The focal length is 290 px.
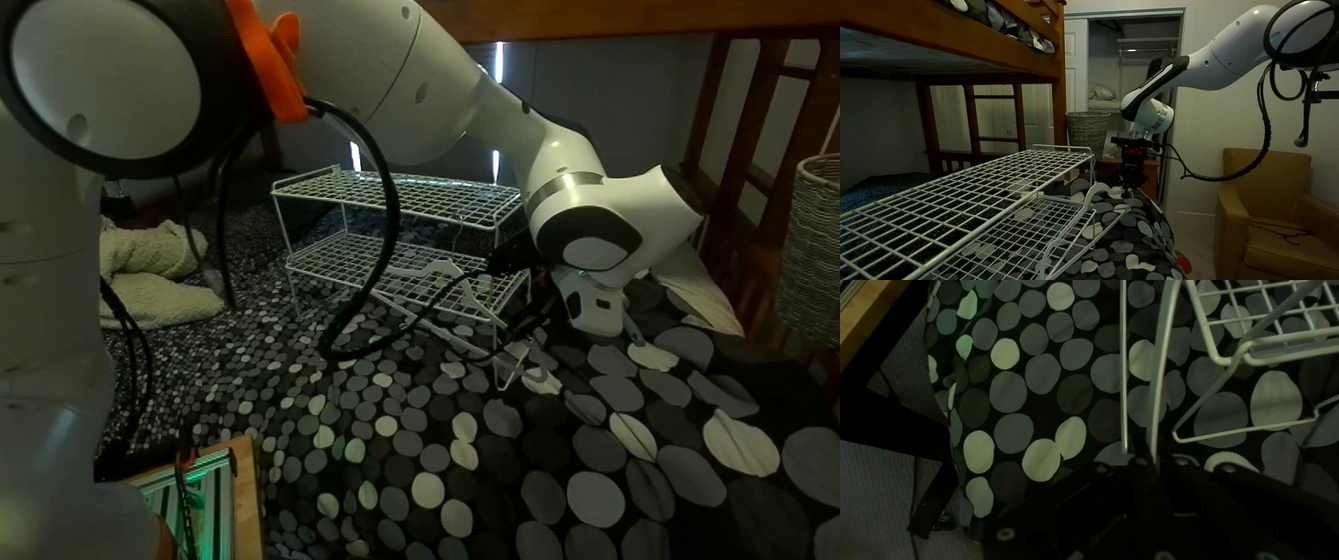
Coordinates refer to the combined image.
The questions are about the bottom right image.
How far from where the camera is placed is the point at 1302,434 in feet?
1.257

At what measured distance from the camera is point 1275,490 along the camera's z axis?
0.106 metres

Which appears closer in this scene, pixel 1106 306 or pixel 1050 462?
pixel 1050 462

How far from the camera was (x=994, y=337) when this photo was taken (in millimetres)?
399

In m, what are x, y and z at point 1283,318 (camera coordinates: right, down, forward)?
(0.271, -0.146, 0.406)

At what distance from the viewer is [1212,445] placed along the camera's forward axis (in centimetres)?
37.4

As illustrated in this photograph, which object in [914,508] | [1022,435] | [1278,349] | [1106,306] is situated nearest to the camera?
[1278,349]

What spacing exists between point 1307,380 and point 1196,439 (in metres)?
0.181

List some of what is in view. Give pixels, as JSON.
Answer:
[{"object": "white coat hanger", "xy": [1162, 361]}]

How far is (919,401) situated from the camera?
1.172 m

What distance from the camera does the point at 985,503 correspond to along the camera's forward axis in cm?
38.6

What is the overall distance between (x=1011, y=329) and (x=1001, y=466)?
0.188m

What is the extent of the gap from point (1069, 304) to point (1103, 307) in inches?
1.93

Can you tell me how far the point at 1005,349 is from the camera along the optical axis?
39.3cm

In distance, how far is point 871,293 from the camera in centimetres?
44.0

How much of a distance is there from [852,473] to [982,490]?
107.2 centimetres

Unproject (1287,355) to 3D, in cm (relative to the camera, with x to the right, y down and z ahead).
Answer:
(14.5, -4.9, 21.3)

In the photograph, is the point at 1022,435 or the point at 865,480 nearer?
the point at 1022,435
